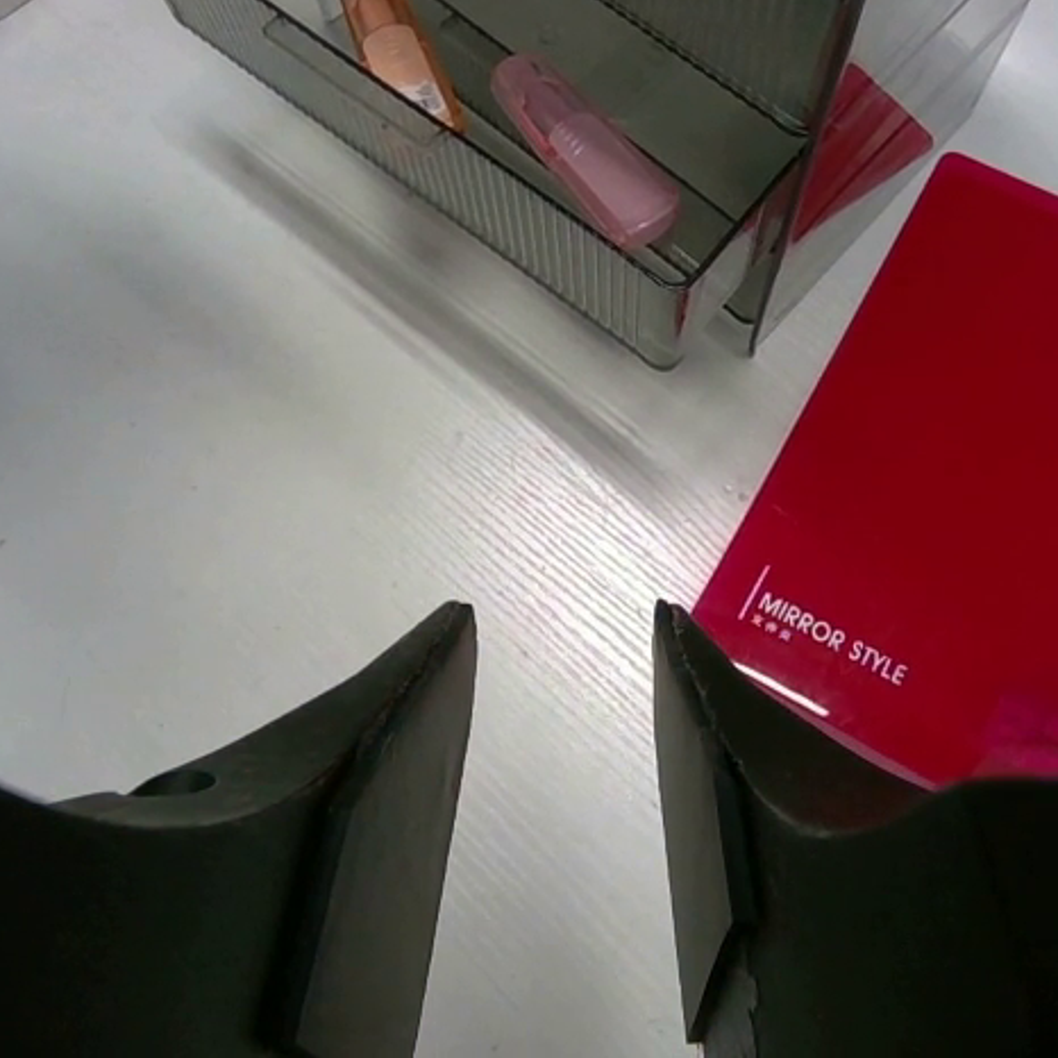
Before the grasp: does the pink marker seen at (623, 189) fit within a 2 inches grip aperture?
yes

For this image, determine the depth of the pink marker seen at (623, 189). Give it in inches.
~11.2 inches

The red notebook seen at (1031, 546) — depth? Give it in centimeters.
~31.2 centimeters

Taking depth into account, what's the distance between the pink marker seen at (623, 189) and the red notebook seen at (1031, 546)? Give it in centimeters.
~18.7 centimeters

